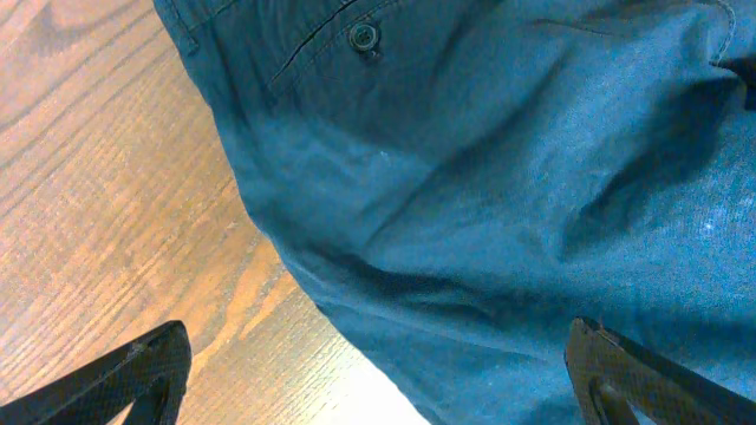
Question: What is the forward (approach-axis) distance from the jaw tips to the navy garment located at (491,148)? A rough figure will do. Tell me briefly.
Answer: Approx. 11 cm.

Question: Can you confirm the navy garment located at (491,148) lies to the right of the end effector?
Answer: yep

